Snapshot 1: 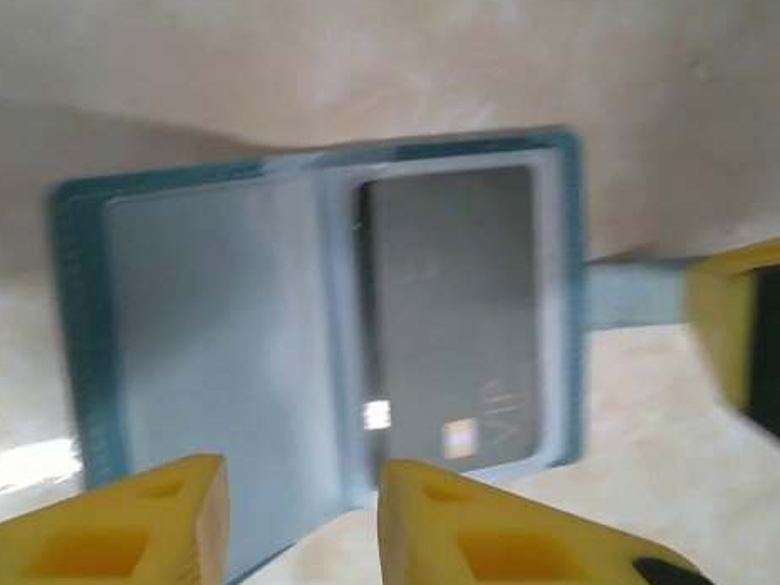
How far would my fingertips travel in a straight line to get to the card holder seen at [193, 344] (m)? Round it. 0.07 metres
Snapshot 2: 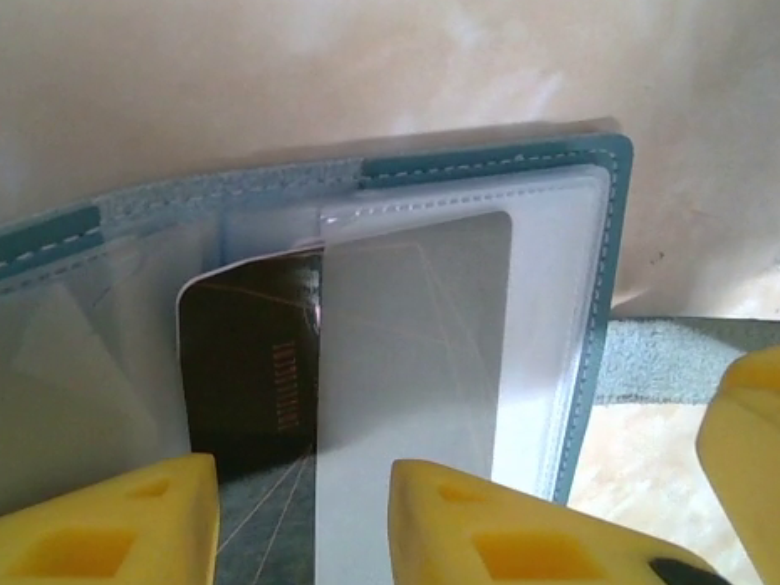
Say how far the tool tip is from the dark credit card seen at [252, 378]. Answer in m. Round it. 0.02 metres
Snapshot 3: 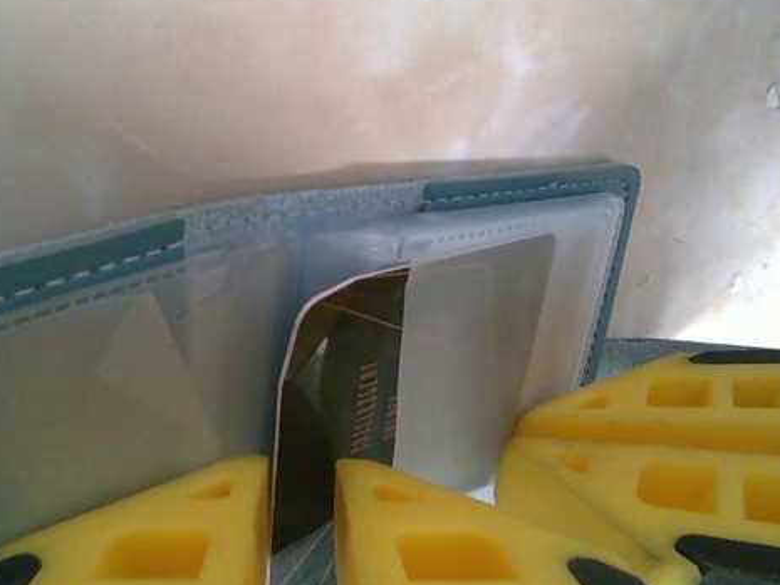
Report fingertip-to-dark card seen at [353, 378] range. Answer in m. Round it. 0.02 metres
